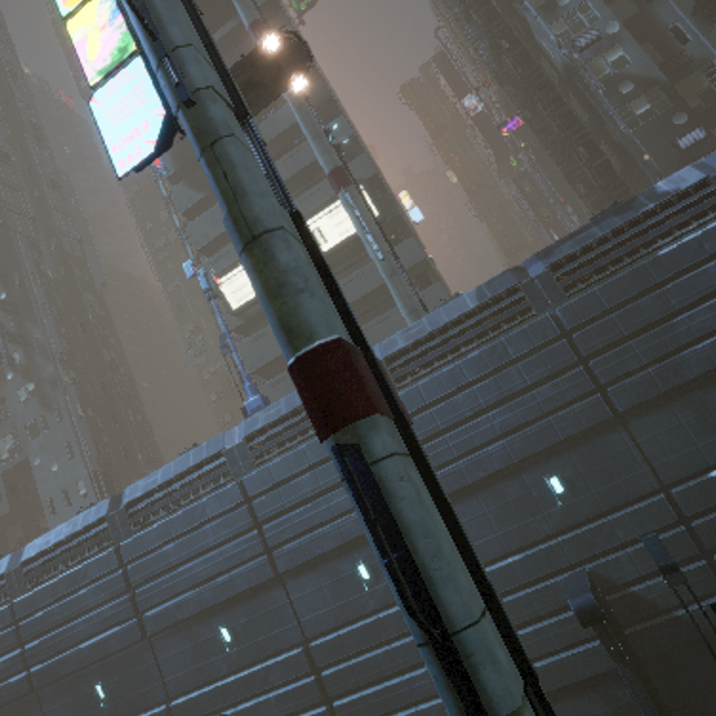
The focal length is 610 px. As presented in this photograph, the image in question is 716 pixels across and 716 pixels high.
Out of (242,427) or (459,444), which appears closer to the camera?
(459,444)

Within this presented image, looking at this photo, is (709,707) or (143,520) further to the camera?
(143,520)

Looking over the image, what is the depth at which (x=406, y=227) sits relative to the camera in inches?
1415

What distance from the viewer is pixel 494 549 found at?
19.0 meters

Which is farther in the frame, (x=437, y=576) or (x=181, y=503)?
(x=181, y=503)

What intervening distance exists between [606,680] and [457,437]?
772 cm

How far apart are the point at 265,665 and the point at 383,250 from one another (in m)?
15.8

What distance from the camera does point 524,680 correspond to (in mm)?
7279

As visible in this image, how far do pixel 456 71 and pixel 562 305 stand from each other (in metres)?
46.5

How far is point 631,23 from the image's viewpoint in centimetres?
3304

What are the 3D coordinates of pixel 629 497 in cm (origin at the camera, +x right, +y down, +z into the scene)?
(756, 400, 1822)

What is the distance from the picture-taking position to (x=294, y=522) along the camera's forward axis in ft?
68.3

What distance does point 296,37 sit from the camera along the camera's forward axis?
1900cm

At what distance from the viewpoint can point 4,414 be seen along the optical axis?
45377 millimetres

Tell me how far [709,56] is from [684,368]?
2150 centimetres

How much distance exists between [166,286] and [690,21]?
2218 inches

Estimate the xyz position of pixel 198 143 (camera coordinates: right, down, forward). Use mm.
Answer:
(-2393, -3161, 8848)

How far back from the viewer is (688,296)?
18.4 meters

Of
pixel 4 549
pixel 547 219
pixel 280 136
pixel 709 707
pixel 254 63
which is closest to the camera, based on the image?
pixel 709 707

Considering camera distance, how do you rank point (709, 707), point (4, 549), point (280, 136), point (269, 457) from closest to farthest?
point (709, 707) → point (269, 457) → point (280, 136) → point (4, 549)

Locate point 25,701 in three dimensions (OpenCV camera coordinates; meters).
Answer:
(-13.55, 13.98, 23.20)

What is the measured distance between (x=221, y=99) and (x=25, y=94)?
218 ft

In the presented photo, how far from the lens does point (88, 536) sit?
23.8 meters
